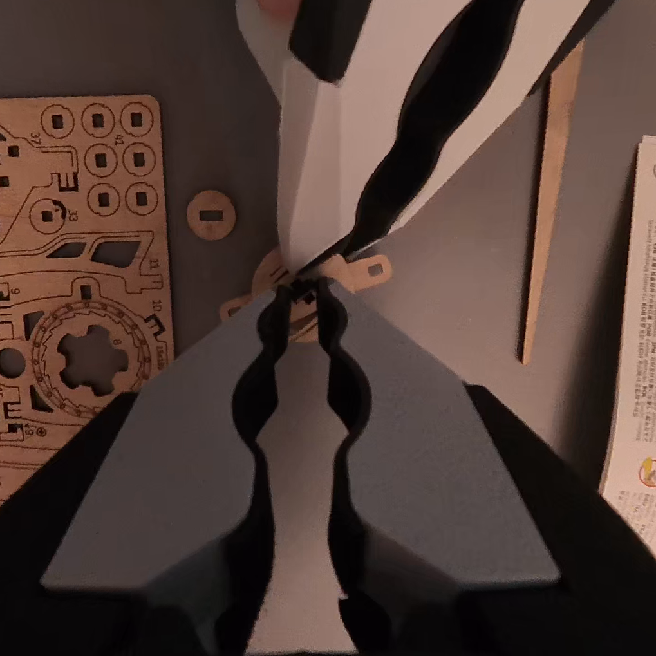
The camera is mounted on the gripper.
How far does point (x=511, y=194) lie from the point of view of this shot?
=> Somewhere near 16.9 cm.
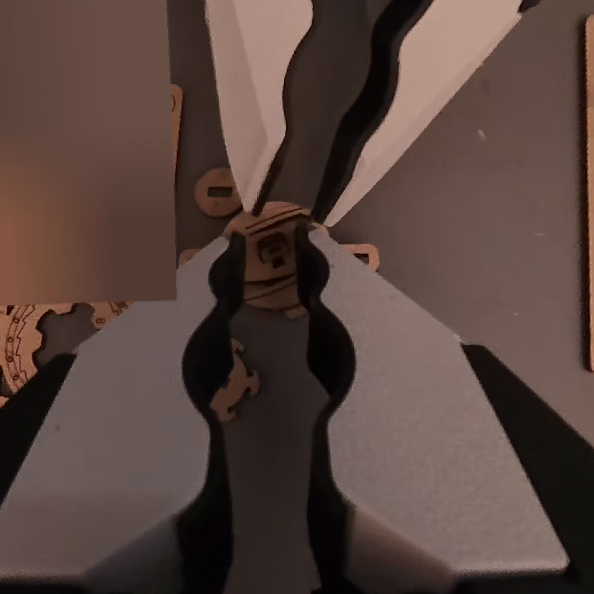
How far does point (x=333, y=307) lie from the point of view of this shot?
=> Somewhere near 10.5 cm.
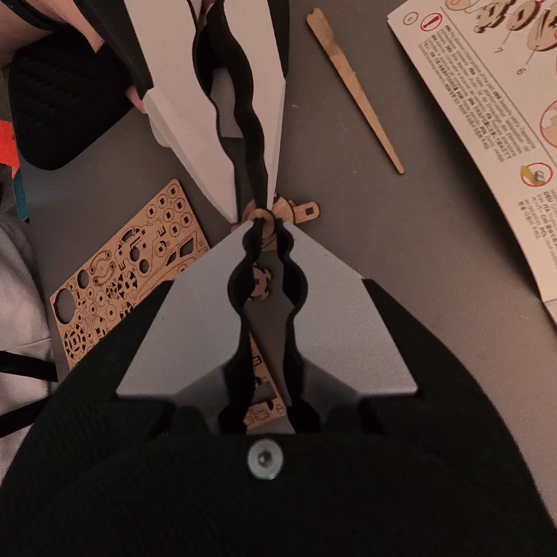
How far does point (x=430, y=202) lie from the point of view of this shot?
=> Somewhere near 14.0 cm.
